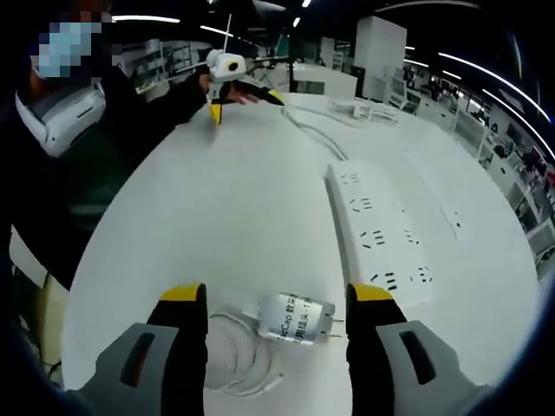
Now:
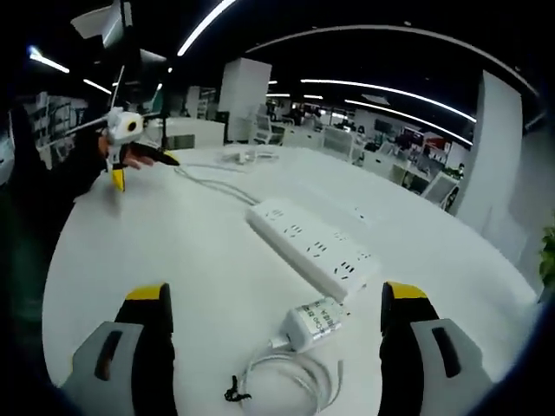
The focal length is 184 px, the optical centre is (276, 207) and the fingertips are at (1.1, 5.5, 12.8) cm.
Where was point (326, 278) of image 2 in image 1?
[359, 280]
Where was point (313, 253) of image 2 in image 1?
[365, 242]
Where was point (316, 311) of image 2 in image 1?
[298, 310]
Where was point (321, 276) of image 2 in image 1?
[355, 275]
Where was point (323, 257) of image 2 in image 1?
[371, 252]
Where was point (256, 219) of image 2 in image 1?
[331, 178]
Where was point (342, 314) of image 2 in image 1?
[319, 332]
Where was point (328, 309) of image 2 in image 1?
[311, 317]
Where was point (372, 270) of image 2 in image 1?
[422, 300]
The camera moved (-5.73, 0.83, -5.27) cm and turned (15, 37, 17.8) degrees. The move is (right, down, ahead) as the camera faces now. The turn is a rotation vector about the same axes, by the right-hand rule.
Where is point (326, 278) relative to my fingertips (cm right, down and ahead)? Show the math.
Match in image 1: (359, 280)
Lens distortion: too large to triangulate
Estimated depth ≈ 19.5 cm
Right of the camera ≈ 5.7 cm
Down from the camera ≈ 8.2 cm
Offset = (right, down, depth) - fingertips = (5.7, 8.2, 19.5) - (1.1, 5.5, 12.8) = (4.6, 2.7, 6.7) cm
If I closed now, would that point be between the fingertips? no
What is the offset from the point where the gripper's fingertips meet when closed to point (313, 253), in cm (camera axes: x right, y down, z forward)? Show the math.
Match in image 1: (365, 242)
Lens distortion: too large to triangulate
Estimated depth ≈ 22.0 cm
Right of the camera ≈ 4.6 cm
Down from the camera ≈ 5.7 cm
Offset = (right, down, depth) - fingertips = (4.6, 5.7, 22.0) - (1.1, 5.5, 12.8) = (3.5, 0.2, 9.2) cm
If I closed now, would that point be between the fingertips? no
